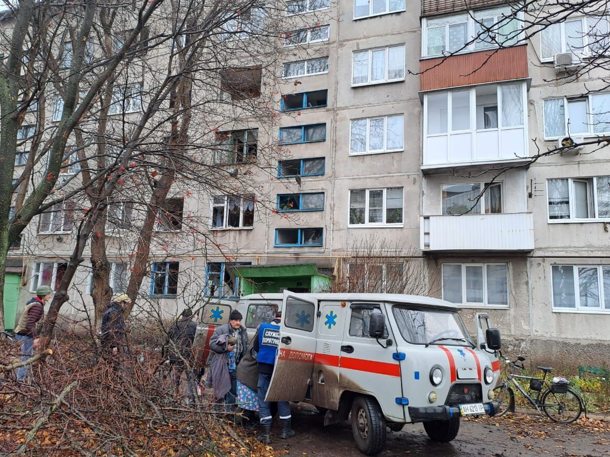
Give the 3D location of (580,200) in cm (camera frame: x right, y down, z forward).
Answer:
(955, -98, 1643)

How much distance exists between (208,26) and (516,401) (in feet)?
33.5

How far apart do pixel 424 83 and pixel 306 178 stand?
603 centimetres

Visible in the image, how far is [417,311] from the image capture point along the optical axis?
6.99 metres

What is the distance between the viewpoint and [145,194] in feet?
32.2

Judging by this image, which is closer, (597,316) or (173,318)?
(173,318)

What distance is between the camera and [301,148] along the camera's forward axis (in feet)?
67.4

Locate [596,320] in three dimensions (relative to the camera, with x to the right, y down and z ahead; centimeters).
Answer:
(933, 296, 1512)

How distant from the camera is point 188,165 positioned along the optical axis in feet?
30.0

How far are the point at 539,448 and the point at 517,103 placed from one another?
13127 mm

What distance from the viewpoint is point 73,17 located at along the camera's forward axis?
935 cm

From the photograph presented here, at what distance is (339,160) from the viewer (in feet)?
64.9

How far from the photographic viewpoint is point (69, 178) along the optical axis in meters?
8.91

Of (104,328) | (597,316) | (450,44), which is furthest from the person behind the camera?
(450,44)

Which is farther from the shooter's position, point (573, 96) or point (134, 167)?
point (573, 96)

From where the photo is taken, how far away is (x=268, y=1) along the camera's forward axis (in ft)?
33.0

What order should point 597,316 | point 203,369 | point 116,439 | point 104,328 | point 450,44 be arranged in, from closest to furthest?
point 116,439, point 104,328, point 203,369, point 597,316, point 450,44

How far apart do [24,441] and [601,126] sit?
61.4 ft

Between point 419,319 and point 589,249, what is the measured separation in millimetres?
11778

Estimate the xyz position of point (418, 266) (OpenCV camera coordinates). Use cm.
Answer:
(415, 139, 1716)

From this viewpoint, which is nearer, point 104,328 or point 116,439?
point 116,439

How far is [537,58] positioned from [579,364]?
998cm

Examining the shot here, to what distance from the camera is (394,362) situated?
628cm
